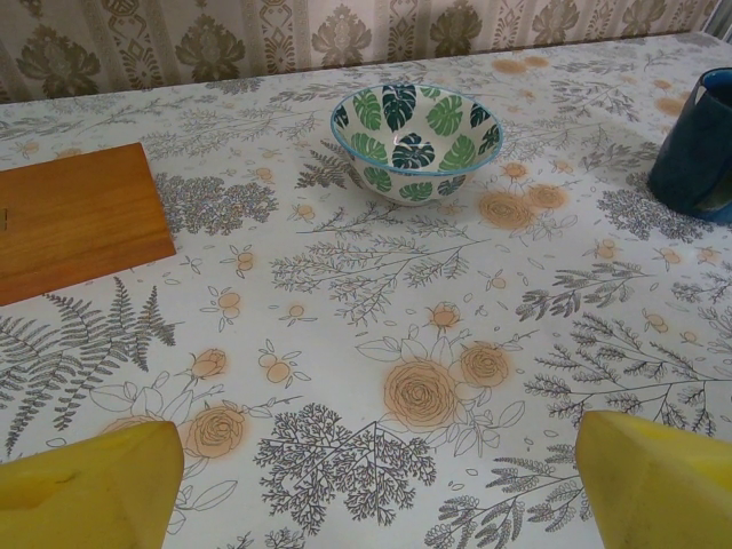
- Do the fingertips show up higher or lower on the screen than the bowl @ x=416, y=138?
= Lower
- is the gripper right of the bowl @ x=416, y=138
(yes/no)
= No
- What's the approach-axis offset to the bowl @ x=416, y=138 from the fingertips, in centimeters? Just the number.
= 31.6
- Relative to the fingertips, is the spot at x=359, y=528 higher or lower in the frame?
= Lower
